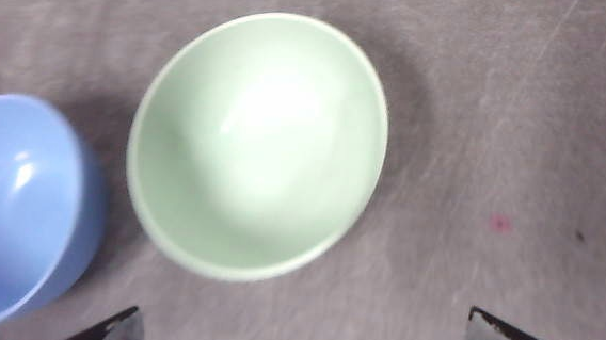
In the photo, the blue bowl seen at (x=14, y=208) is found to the left of the gripper.
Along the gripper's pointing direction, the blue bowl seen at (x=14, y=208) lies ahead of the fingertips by 7.9 in.
